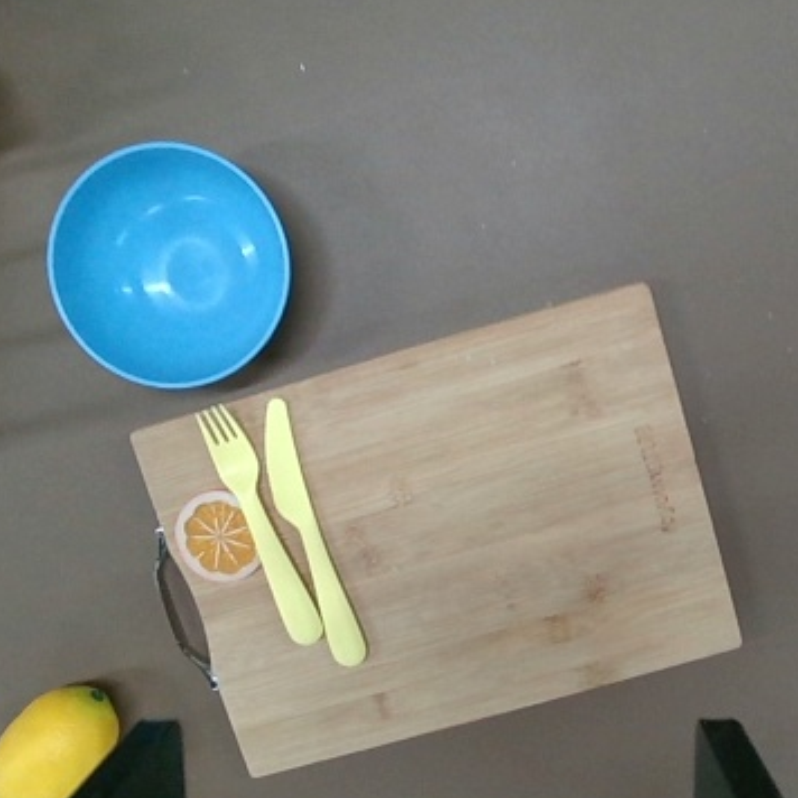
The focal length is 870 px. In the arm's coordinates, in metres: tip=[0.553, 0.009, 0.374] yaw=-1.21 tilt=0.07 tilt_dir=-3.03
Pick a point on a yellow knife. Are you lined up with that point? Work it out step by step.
Yellow knife: pixel (281, 458)
Spot straight below the gripper: (490, 416)
Error right in the image ≈ -0.128 m
Error up in the image ≈ -0.024 m
Image right, in the arm's axes = (cos(yaw), sin(yaw)) = (cos(-1.21), sin(-1.21)) = (0.353, -0.936)
Image up, in the arm's axes = (-sin(yaw), cos(yaw)) = (0.936, 0.353)
Move = error right × image right + error up × image up = -0.128 × (0.353, -0.936) + (-0.024) × (0.936, 0.353) = (-0.068, 0.111) m
Target = tip + move = (0.553, 0.009) + (-0.068, 0.111) = (0.485, 0.120) m
Length of the move = √((-0.068)² + 0.111²) = 0.130 m
Lined up (within 0.02 m)? 0.130 ≥ 0.02, so no
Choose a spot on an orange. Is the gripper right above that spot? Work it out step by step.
Orange: pixel (211, 530)
Spot straight below the gripper: (490, 416)
Error right in the image ≈ -0.173 m
Error up in the image ≈ -0.066 m
Image right, in the arm's axes = (cos(yaw), sin(yaw)) = (cos(-1.21), sin(-1.21)) = (0.353, -0.936)
Image up, in the arm's axes = (-sin(yaw), cos(yaw)) = (0.936, 0.353)
Move = error right × image right + error up × image up = -0.173 × (0.353, -0.936) + (-0.066) × (0.936, 0.353) = (-0.123, 0.139) m
Target = tip + move = (0.553, 0.009) + (-0.123, 0.139) = (0.430, 0.148) m
Length of the move = √((-0.123)² + 0.139²) = 0.186 m
Lined up (within 0.02 m)? 0.186 ≥ 0.02, so no
